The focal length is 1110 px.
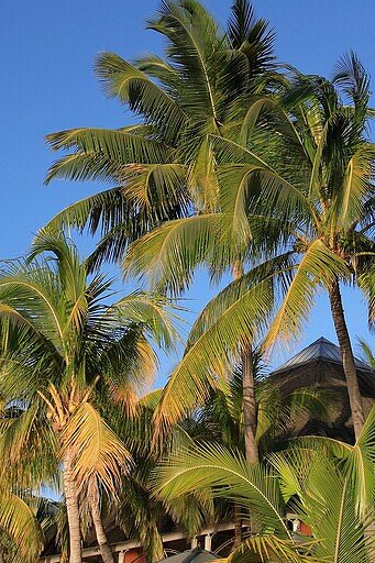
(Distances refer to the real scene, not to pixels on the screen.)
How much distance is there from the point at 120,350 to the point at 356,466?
5190 mm

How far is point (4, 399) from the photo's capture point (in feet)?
50.2

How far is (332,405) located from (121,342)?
7.14m

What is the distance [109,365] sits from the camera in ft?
50.8

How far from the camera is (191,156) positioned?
18673 millimetres

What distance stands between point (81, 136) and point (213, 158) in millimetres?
3223

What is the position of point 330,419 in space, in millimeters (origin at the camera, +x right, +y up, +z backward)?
(2674, -2580, -20661)

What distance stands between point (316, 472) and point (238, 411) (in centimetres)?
841

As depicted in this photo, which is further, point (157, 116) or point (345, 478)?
point (157, 116)

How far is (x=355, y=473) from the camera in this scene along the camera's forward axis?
36.6 feet

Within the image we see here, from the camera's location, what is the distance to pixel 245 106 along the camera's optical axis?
18.6 m

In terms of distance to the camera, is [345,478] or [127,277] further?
[127,277]

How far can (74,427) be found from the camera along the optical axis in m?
14.2

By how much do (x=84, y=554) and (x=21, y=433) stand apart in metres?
12.2

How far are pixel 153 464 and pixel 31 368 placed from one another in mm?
5851

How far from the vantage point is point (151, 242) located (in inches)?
624

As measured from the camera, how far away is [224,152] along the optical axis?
1590 centimetres

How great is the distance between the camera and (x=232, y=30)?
20.1 meters

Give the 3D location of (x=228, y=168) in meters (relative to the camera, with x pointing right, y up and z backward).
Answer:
(0.55, 1.53, -14.95)

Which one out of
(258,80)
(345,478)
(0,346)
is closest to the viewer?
(345,478)

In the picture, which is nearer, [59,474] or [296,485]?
[296,485]

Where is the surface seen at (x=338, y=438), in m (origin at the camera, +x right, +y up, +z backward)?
(2.93, -3.05, -21.50)

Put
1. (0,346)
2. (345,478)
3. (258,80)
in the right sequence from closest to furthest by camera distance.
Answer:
(345,478)
(0,346)
(258,80)
